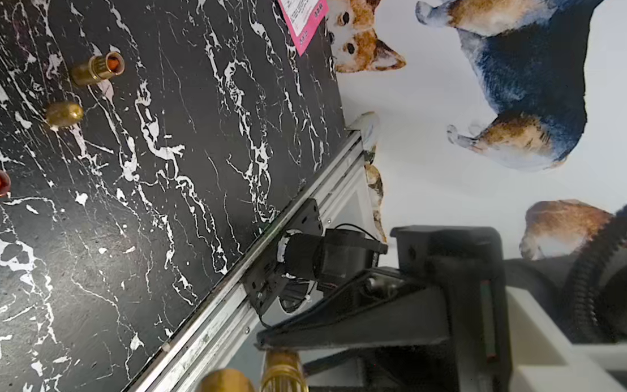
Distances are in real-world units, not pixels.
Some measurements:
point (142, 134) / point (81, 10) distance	11.2 centimetres
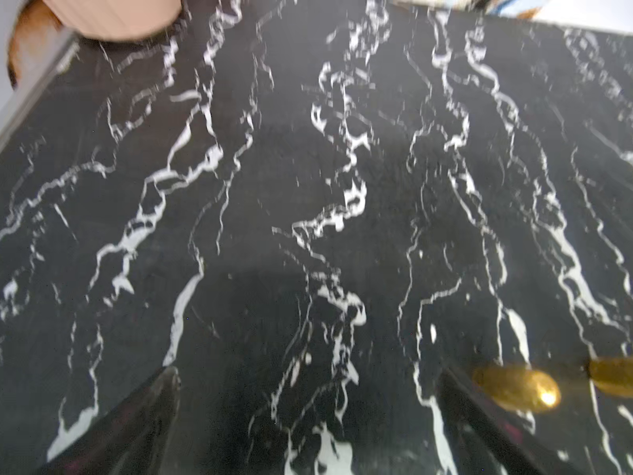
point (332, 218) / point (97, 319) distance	14.1 centimetres
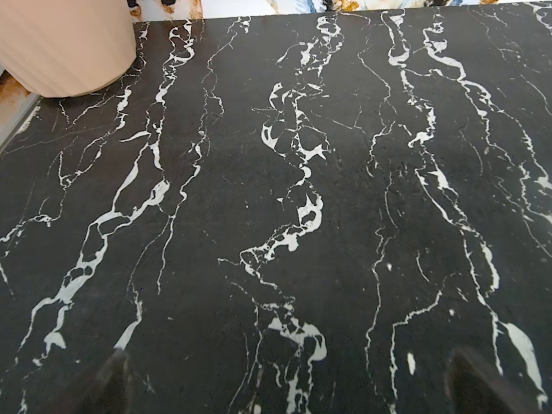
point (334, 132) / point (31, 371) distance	21.8 centimetres
